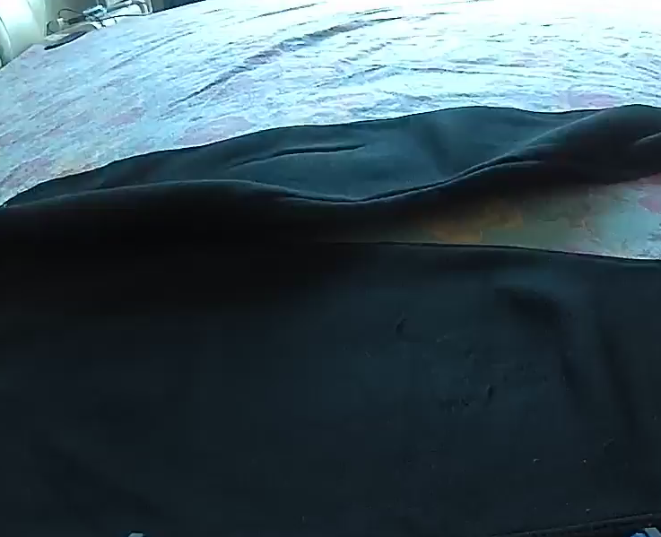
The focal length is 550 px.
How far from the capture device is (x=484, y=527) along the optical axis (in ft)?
0.559

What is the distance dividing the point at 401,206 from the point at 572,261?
0.105 m

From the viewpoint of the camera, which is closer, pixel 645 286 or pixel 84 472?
pixel 84 472

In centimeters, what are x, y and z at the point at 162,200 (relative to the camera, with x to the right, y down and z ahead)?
(-10.4, -4.5, 33.5)

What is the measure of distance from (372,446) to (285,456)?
0.114 feet

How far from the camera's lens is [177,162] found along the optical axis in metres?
0.453

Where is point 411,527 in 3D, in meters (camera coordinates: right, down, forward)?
(0.027, 0.089, 0.175)

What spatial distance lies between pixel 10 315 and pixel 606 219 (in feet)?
1.258

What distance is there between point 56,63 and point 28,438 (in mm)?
1288

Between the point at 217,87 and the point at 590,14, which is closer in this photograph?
the point at 217,87

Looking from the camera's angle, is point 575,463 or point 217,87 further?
point 217,87

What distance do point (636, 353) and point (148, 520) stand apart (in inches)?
8.73

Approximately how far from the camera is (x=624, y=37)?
0.709 m

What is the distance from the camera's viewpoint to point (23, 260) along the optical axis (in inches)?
14.18

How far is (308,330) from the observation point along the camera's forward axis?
10.47 inches

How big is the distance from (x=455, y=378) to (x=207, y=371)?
114 millimetres

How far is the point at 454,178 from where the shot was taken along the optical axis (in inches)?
13.11

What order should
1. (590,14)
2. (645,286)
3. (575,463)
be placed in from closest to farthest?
(575,463) → (645,286) → (590,14)

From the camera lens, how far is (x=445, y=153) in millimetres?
391

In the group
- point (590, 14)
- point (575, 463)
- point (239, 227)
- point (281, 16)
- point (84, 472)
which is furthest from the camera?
point (281, 16)

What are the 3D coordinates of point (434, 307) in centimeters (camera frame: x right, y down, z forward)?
(5.0, 1.8, 26.6)

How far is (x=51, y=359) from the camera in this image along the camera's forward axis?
0.911 feet

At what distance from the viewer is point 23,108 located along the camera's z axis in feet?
2.901
